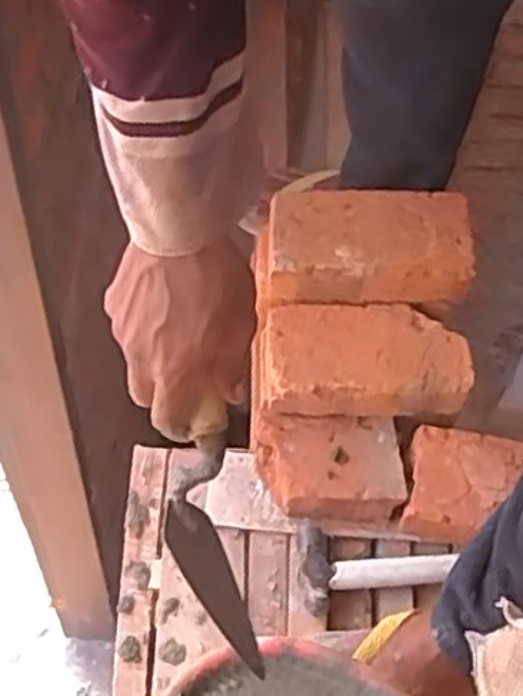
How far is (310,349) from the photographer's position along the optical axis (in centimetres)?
91.0

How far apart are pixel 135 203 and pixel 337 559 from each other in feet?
1.727

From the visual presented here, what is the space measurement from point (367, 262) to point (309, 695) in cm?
44.7

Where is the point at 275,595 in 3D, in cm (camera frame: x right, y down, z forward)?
(1.5, 25.0, 85.4)

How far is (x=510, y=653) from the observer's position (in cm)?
38.6

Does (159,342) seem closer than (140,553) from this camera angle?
Yes

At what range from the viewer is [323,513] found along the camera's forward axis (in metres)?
0.890

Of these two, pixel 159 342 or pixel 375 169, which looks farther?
pixel 375 169

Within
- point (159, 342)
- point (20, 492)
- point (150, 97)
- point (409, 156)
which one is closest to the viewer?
point (150, 97)

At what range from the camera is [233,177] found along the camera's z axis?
1.595 ft

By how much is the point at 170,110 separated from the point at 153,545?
63.0 centimetres

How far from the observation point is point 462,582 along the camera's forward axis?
0.727 meters

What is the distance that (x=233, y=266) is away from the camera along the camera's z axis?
504 millimetres

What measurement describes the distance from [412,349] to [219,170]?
1.593 feet

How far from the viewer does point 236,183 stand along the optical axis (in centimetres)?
48.9

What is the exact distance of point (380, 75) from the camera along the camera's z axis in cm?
88.5

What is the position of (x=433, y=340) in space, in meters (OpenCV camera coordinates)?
(0.175, -0.004, 0.926)

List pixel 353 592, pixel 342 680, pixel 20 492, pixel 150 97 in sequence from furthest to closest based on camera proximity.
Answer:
pixel 20 492 > pixel 353 592 > pixel 342 680 > pixel 150 97

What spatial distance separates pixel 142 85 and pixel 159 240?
78 mm

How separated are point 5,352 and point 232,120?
2.459 ft

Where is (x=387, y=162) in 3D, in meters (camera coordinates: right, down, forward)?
(0.131, -0.193, 0.981)

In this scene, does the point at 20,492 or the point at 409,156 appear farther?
the point at 20,492

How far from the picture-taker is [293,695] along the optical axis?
634 millimetres
